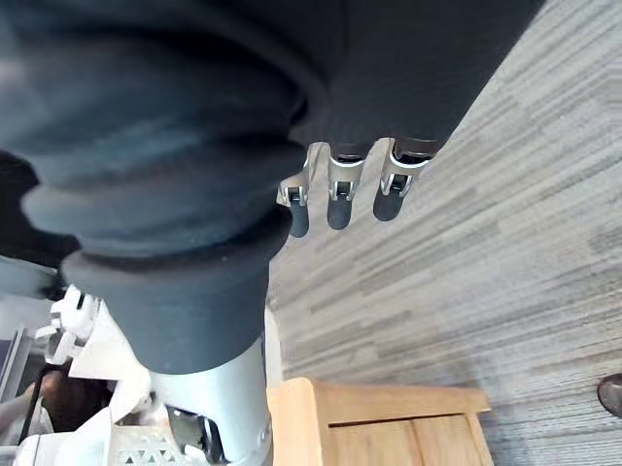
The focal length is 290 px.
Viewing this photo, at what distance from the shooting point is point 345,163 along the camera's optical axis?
145mm

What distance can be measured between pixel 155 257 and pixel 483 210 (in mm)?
793

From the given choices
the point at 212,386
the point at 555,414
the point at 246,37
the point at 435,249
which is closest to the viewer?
the point at 246,37

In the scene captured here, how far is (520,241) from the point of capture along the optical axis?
2.056 ft

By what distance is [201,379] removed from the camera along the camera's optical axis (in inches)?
2.71

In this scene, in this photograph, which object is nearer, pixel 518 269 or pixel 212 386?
pixel 212 386

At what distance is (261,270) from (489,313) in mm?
719

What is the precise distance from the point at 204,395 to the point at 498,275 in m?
0.729

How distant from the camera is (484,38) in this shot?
5.6 centimetres

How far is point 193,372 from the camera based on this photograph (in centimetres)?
6.8

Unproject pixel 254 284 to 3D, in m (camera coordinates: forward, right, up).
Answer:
(0.066, -0.011, -0.009)

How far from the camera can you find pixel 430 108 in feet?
0.234

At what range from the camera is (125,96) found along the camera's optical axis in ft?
0.122

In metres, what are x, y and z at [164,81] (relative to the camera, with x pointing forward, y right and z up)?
(0.038, -0.018, 0.021)

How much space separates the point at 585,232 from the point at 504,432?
0.417m

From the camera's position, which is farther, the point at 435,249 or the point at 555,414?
the point at 435,249

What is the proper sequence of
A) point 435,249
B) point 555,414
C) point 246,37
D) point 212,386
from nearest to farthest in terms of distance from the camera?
point 246,37, point 212,386, point 555,414, point 435,249

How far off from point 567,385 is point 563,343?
2.96 inches

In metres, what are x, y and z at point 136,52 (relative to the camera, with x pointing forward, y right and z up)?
(0.036, -0.021, 0.024)

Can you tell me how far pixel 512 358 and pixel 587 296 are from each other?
0.177 meters

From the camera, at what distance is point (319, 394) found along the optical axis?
1.095ft

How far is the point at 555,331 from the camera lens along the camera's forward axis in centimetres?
55.7
